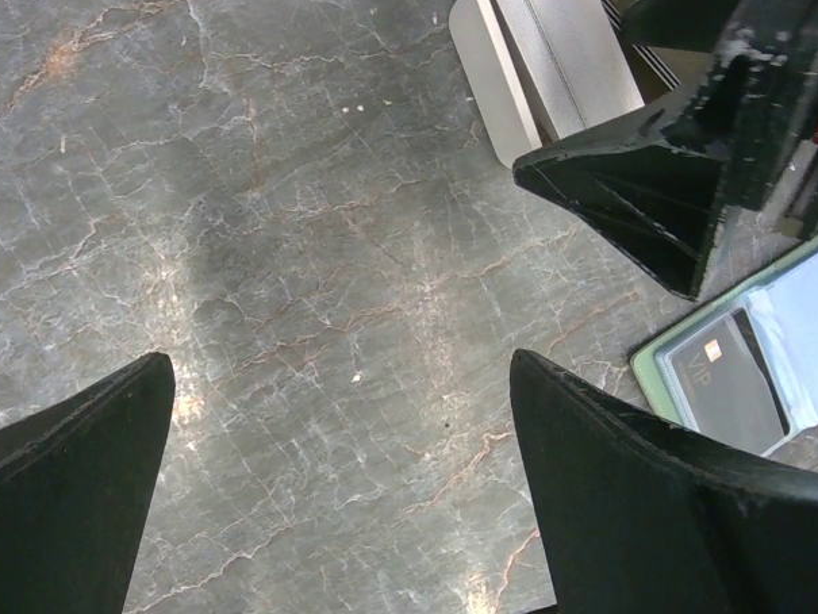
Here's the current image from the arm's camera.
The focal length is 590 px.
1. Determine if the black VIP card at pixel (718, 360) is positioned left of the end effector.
No.
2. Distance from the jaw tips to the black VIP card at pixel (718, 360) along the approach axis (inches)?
Roughly 3.6 inches.
